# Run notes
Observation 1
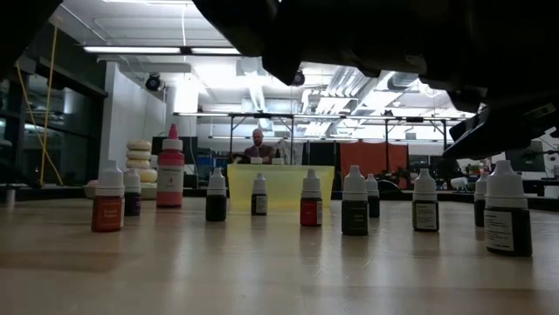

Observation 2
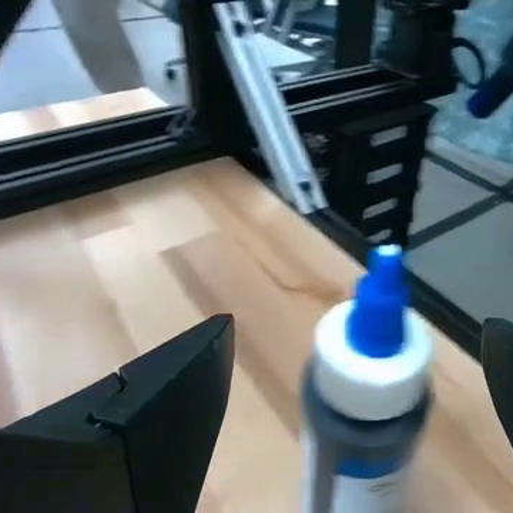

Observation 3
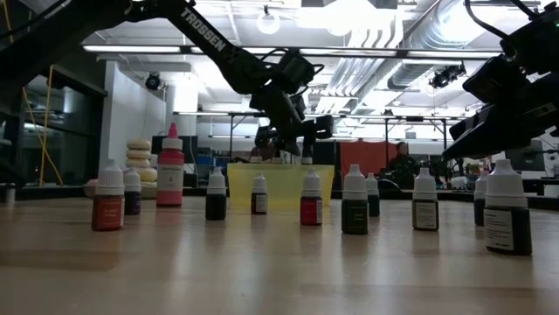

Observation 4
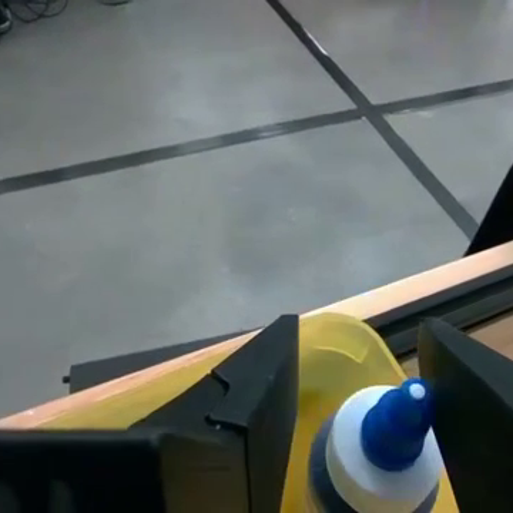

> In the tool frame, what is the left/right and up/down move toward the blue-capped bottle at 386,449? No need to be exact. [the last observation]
0.00 metres right; 0.01 metres down
